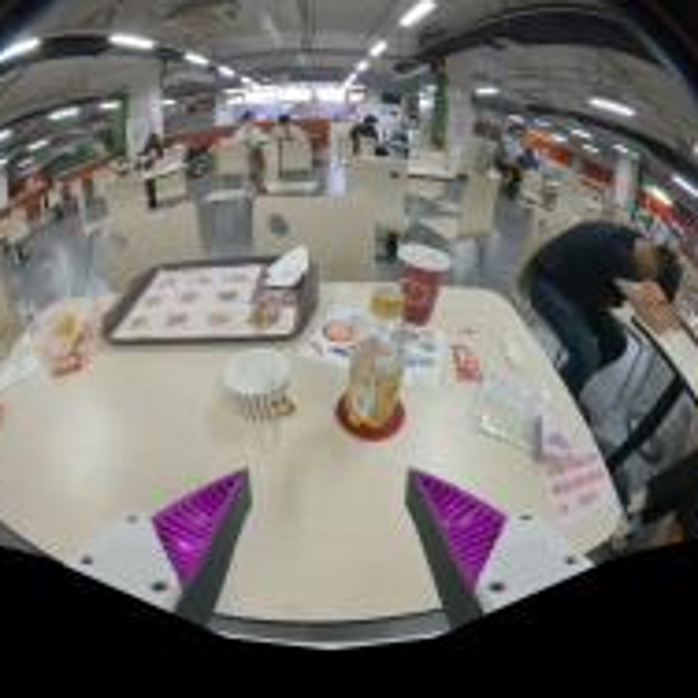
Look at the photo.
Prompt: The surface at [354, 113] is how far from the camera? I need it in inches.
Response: 228.1

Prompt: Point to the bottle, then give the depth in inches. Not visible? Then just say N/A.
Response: [373, 376], 12.8 inches

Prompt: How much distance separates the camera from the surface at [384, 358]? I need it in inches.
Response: 12.2

